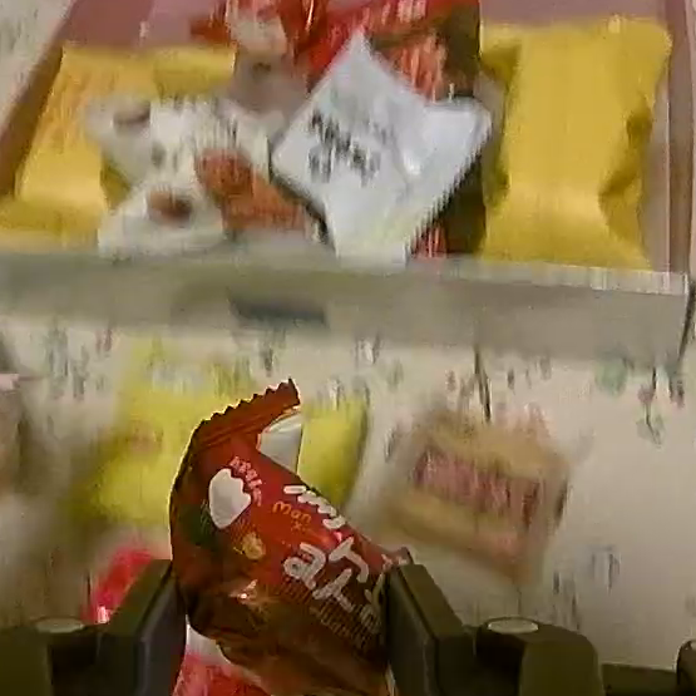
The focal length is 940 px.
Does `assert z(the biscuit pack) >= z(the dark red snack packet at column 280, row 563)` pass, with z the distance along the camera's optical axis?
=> yes
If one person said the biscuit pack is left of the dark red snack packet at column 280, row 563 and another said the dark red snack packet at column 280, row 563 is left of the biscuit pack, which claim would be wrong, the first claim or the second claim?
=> the first claim
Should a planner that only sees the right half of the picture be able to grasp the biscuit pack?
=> yes
